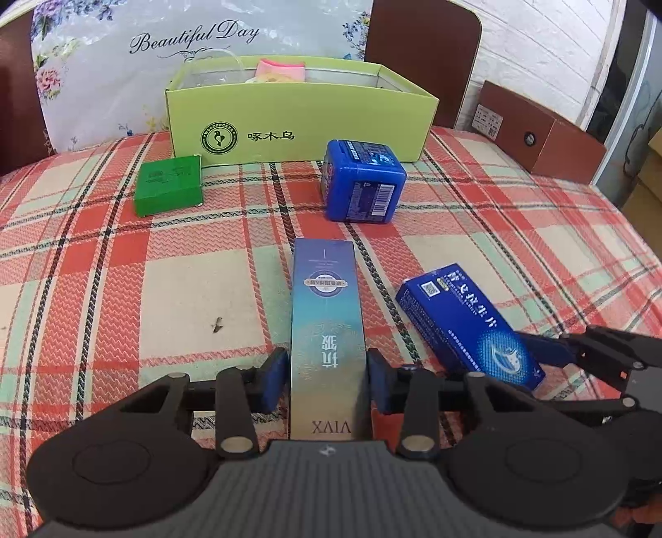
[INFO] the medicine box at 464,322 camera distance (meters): 0.178
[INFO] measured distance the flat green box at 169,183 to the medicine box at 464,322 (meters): 0.247
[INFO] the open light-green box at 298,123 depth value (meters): 0.267
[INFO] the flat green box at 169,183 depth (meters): 0.225
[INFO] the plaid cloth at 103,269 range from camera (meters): 0.185
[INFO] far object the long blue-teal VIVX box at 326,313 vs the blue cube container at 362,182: blue cube container
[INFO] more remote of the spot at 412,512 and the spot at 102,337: spot at 102,337
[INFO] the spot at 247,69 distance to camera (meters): 0.327
